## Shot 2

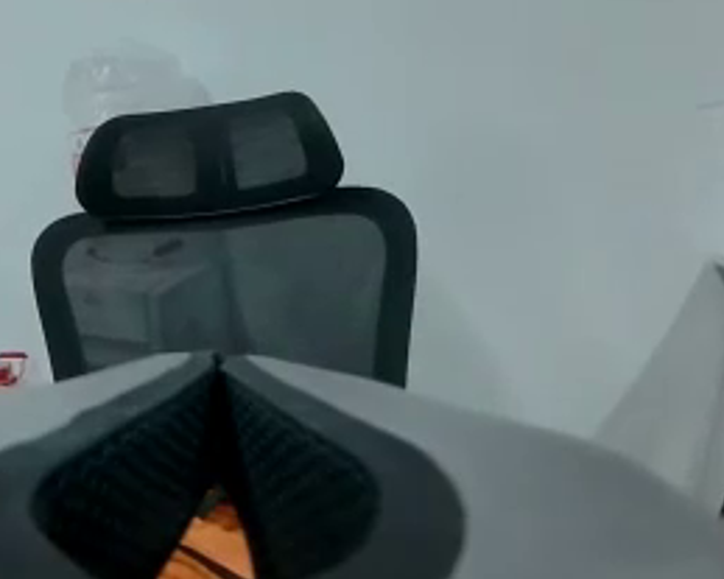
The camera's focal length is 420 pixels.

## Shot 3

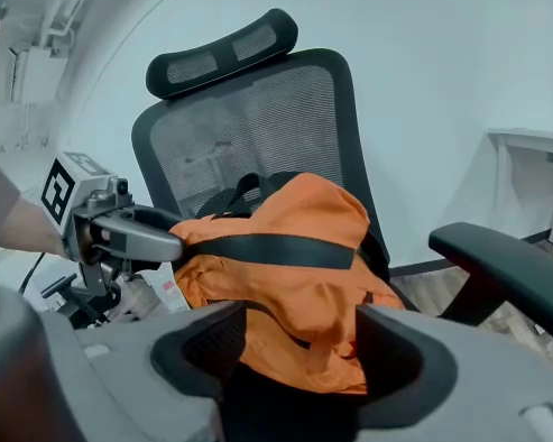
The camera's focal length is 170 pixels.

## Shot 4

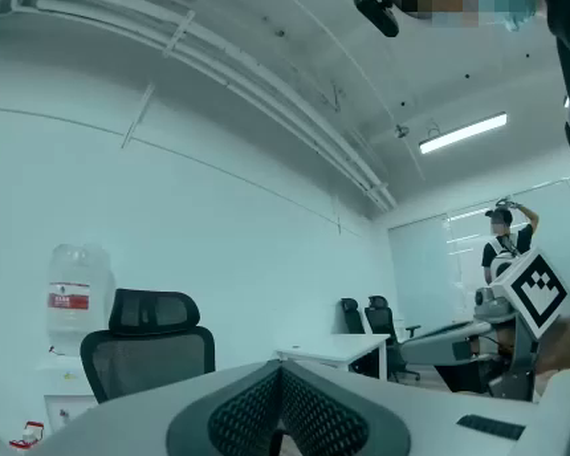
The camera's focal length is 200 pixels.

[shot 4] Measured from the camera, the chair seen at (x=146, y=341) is 55 cm away.
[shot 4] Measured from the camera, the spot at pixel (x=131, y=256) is 96 cm away.
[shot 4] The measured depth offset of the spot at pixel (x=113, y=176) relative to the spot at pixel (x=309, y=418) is 94 cm.
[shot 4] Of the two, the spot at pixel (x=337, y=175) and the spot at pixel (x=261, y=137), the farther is the spot at pixel (x=337, y=175).
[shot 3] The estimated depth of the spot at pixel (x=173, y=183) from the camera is 38 cm.
